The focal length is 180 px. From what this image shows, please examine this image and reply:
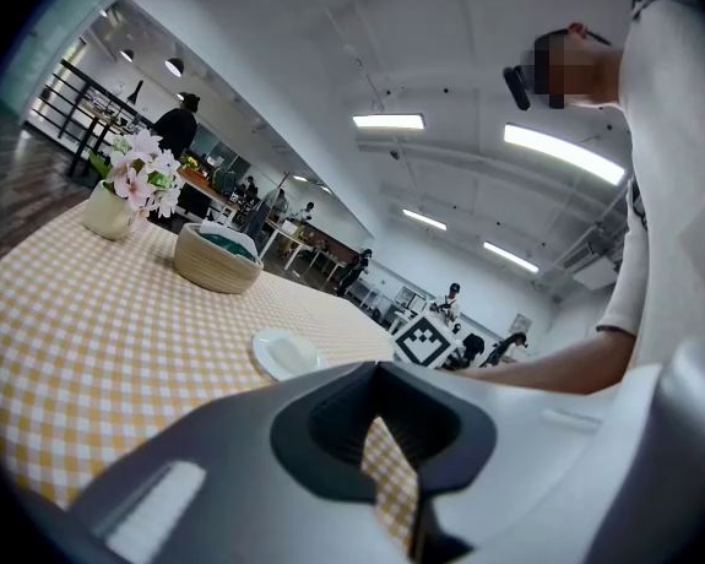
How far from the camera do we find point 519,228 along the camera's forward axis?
8.820 feet

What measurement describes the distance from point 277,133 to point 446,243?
4535 millimetres

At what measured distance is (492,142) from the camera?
178.6 cm

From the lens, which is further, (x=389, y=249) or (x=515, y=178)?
(x=389, y=249)

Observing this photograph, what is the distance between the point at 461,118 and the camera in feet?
5.808

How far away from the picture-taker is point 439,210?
3.952 m

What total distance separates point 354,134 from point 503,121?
2780mm

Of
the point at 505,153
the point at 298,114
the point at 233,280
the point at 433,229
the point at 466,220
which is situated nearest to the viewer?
the point at 233,280

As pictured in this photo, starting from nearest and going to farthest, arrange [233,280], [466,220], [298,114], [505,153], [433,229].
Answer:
[233,280], [505,153], [298,114], [466,220], [433,229]

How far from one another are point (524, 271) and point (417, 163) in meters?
3.599

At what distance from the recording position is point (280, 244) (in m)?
3.961

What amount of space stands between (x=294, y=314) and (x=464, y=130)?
3235 millimetres

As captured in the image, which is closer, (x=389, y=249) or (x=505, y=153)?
(x=505, y=153)

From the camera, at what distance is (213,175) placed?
5.266 feet

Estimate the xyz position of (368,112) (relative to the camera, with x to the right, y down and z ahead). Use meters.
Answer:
(0.214, -2.987, 2.513)

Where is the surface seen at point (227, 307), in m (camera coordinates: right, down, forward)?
(-0.246, 0.051, 0.333)

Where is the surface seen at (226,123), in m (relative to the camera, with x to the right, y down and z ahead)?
(-2.672, -3.156, 2.662)

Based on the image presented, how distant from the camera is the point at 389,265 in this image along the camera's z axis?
4.949 m

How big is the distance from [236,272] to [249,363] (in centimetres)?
20.4

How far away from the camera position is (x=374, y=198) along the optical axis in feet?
15.527

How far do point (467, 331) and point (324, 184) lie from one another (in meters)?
4.806

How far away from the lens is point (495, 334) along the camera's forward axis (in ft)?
12.036

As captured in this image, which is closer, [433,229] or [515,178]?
[515,178]
